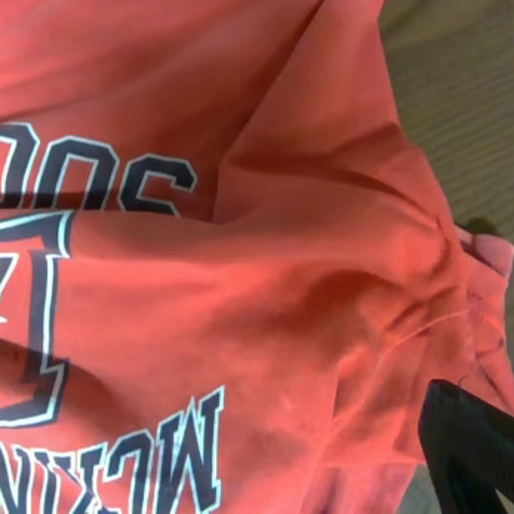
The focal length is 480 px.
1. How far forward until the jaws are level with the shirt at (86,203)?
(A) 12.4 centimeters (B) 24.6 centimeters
A
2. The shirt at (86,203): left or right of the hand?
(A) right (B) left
B
